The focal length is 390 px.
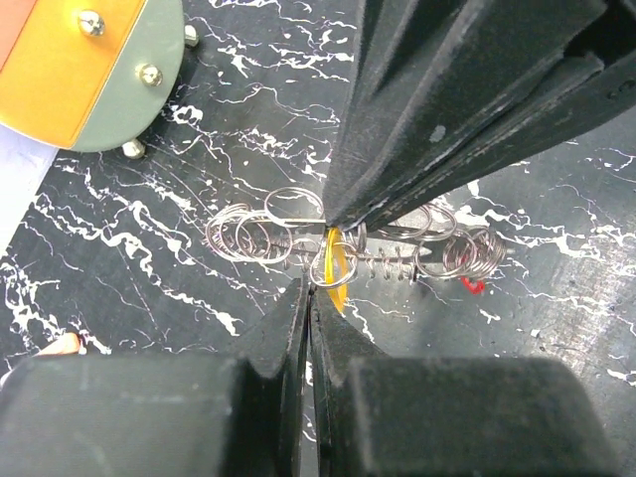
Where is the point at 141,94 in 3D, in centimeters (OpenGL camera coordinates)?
(-18.5, 16.0, -42.3)

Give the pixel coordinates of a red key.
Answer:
(474, 286)

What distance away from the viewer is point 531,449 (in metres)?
0.03

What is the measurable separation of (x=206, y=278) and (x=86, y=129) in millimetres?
192

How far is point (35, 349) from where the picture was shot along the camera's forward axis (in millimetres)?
475

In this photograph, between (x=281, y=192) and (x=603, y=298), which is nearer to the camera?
(x=603, y=298)

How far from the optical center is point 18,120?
0.34 meters

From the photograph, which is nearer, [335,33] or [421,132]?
[421,132]

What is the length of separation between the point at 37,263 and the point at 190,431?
584mm

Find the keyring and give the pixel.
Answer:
(269, 234)

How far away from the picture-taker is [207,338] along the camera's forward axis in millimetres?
399

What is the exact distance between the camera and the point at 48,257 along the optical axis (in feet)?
1.63

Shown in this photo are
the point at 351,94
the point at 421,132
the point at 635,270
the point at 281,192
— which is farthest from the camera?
the point at 281,192

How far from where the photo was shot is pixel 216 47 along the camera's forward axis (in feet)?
1.55

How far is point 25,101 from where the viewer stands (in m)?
0.34

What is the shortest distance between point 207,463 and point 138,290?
44.5cm

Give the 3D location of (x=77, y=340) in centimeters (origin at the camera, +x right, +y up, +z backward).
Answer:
(-27.3, -11.6, -45.1)

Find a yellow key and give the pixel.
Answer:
(338, 266)

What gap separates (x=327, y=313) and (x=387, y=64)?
0.216 ft

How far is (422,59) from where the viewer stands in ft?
0.29
